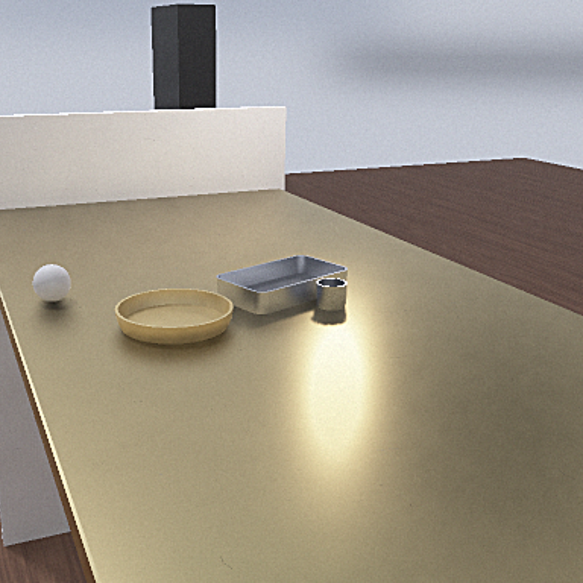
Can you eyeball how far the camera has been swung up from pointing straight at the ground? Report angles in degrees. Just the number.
72
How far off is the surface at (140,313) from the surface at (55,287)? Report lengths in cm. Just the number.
10.6
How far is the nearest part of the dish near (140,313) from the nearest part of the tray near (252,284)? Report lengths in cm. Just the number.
2.4
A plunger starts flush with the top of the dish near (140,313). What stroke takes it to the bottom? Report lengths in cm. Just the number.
1.7
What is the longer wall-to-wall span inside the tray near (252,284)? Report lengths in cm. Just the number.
14.4
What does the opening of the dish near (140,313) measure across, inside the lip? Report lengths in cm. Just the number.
11.9
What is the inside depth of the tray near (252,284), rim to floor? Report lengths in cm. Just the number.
2.3
